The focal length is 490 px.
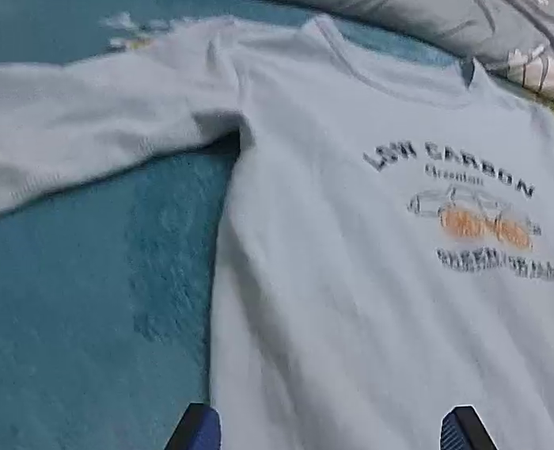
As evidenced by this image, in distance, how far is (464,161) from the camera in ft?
1.043

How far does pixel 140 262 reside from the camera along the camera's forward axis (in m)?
0.195

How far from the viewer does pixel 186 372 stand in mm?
166

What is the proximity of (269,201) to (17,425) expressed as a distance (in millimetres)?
143

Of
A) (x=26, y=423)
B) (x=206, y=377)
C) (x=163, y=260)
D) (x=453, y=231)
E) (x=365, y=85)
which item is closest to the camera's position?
(x=26, y=423)

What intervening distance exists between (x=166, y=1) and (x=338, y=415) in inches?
15.13

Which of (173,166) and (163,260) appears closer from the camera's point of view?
(163,260)

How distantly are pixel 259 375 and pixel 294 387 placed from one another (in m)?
0.013

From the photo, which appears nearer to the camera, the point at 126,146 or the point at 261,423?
the point at 261,423

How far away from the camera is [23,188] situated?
0.203m

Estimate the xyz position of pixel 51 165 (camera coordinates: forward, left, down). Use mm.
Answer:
(216, 108, -31)

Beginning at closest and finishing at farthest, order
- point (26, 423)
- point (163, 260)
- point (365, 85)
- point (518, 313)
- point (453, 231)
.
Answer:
point (26, 423), point (163, 260), point (518, 313), point (453, 231), point (365, 85)

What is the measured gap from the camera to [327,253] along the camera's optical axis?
213mm

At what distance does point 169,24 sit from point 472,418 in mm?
366

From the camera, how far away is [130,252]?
19.8 centimetres

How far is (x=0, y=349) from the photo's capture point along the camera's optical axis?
151 millimetres

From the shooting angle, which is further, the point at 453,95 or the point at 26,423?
the point at 453,95

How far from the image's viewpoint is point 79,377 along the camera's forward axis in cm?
15.3

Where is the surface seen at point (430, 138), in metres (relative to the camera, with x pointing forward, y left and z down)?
(0.327, -0.106, -0.063)

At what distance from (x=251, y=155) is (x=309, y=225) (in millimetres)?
47

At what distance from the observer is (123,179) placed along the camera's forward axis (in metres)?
0.228

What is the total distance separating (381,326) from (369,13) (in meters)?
0.379

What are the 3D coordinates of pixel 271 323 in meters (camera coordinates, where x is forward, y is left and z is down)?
(0.176, 0.002, 0.036)
